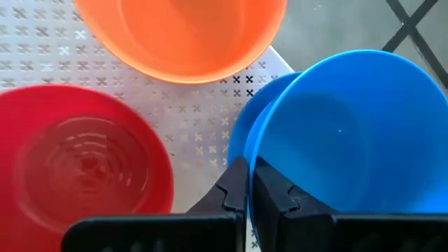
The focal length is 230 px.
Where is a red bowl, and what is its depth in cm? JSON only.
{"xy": [77, 161], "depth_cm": 15.5}
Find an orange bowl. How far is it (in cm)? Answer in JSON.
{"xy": [181, 35], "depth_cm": 16.7}
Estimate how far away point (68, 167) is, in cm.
15.4
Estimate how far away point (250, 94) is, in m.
0.192
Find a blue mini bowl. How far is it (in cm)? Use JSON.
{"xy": [350, 133], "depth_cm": 14.9}
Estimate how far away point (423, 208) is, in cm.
13.0
